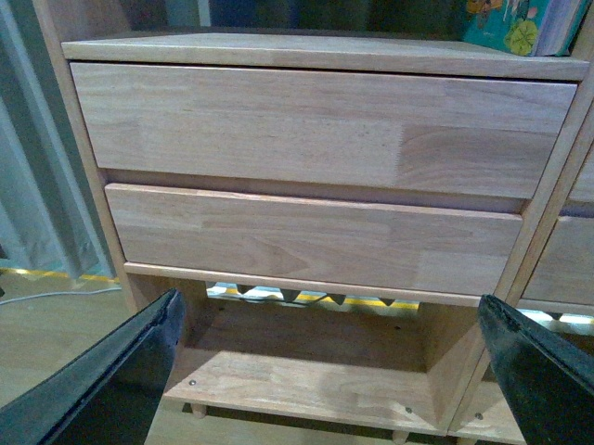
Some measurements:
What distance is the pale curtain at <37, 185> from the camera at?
approx. 103.2 cm
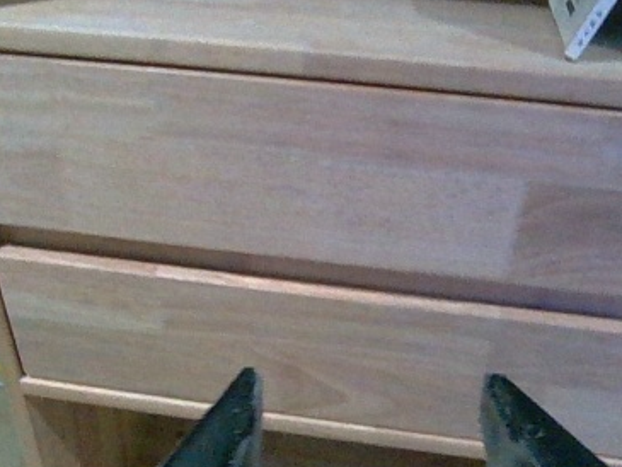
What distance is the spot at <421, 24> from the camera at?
approx. 46.8 cm
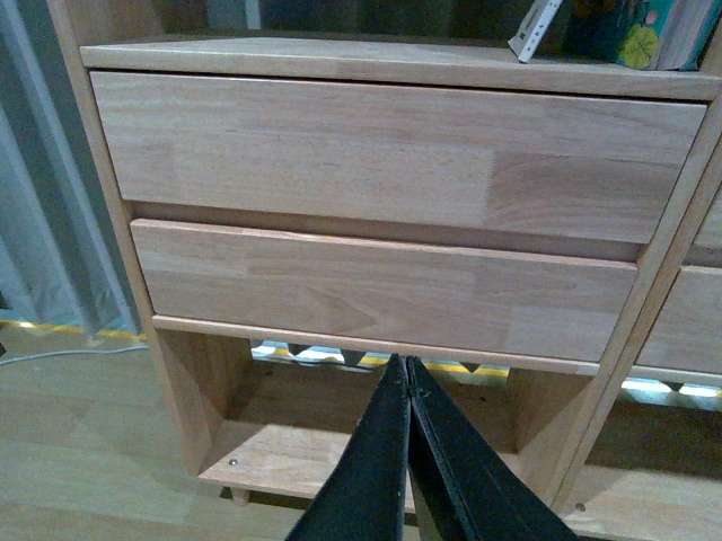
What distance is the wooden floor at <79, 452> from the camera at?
approx. 91.8 cm
